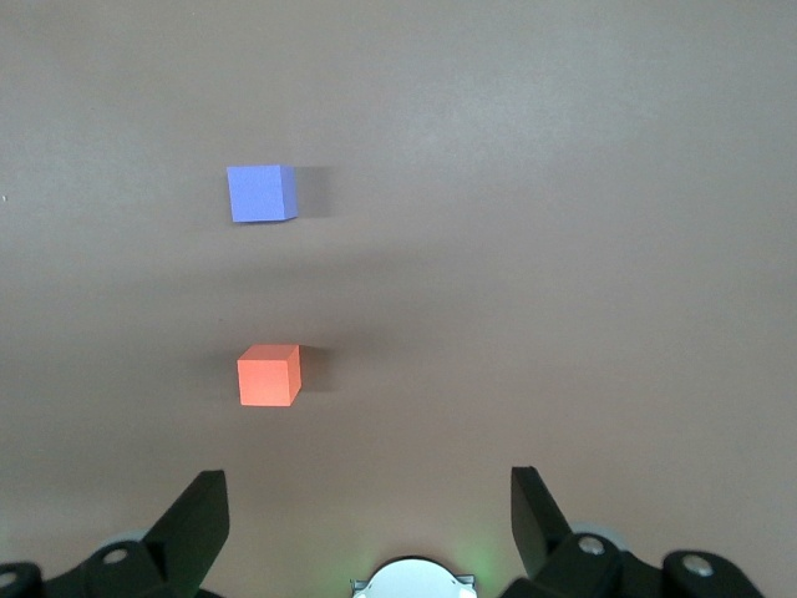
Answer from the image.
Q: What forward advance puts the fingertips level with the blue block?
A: 0.385 m
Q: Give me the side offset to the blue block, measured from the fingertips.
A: 0.139 m to the left
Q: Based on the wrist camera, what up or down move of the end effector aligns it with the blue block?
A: 0.138 m up
